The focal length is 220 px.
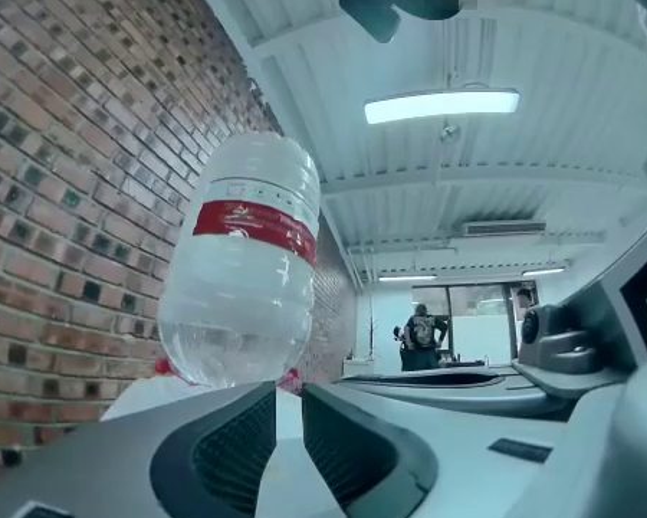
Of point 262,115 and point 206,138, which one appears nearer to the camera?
point 206,138

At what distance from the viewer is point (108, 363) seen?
35.4 centimetres

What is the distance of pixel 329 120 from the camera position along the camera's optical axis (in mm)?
1871

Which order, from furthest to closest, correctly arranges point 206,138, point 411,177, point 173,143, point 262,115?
point 411,177 → point 262,115 → point 206,138 → point 173,143

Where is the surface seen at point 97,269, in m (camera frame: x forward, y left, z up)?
(0.367, 0.551, -0.021)

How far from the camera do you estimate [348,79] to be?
151.8 cm

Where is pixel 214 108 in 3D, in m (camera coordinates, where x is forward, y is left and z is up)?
(0.854, 0.500, 0.737)

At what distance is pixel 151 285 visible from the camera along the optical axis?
0.521 meters

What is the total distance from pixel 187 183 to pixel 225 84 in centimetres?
72.0

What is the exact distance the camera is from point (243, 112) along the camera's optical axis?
43.43 inches

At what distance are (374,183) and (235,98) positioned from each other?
177.0cm

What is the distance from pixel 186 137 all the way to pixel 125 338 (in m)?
0.744

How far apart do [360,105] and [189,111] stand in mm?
1544

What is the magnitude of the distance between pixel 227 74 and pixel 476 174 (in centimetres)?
248.8

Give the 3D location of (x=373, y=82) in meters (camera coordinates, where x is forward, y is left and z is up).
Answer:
(1.524, -0.443, 1.443)

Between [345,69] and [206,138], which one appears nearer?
[206,138]

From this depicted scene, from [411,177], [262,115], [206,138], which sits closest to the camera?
[206,138]

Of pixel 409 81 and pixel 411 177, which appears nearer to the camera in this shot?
pixel 409 81

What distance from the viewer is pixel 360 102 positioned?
1700 millimetres

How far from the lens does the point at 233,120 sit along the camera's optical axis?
1.003 m

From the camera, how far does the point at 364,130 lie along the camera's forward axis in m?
1.946

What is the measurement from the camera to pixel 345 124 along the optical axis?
1.902 metres

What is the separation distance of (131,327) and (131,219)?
307mm
